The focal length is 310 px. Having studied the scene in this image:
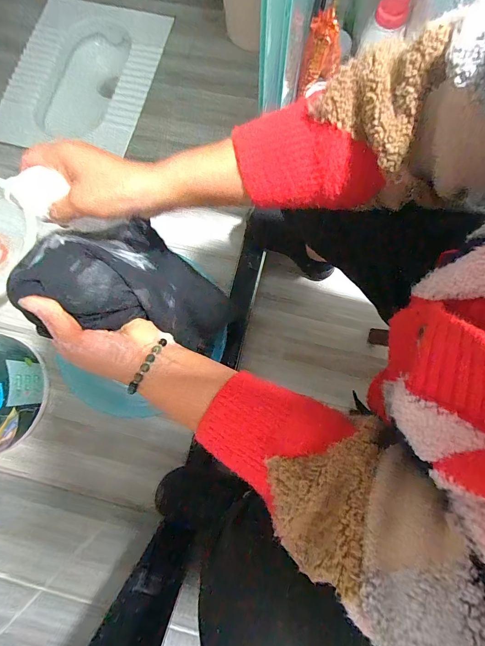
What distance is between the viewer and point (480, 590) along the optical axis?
0.15m

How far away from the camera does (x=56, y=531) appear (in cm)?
57.0

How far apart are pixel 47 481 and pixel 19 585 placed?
1.040 ft

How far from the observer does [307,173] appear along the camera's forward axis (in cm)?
25.4

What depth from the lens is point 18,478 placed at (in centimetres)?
71.9

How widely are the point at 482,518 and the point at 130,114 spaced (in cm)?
113.7

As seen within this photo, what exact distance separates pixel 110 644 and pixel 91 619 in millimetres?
38

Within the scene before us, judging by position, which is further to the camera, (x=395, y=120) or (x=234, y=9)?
(x=234, y=9)

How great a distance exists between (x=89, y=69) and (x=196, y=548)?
4.654 feet

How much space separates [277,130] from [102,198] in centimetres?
15.2

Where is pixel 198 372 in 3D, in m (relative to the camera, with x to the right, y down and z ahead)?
(-0.041, 0.045, 0.297)

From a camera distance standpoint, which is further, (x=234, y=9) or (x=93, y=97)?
(x=93, y=97)

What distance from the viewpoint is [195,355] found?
0.31 m

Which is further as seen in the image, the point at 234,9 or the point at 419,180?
the point at 234,9

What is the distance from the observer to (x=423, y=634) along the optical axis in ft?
0.57

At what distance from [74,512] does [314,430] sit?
2.003 feet

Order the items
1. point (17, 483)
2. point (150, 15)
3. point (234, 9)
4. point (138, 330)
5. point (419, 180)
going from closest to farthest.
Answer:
point (419, 180), point (138, 330), point (17, 483), point (234, 9), point (150, 15)

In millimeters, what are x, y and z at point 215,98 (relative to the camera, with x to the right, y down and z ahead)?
(-81, -666, 901)

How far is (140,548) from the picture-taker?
1.859 ft

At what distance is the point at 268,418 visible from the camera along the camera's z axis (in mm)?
274

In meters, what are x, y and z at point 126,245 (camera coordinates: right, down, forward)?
(-0.125, -0.084, 0.337)

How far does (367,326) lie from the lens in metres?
0.76

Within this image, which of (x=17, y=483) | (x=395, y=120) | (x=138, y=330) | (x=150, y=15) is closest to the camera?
(x=395, y=120)
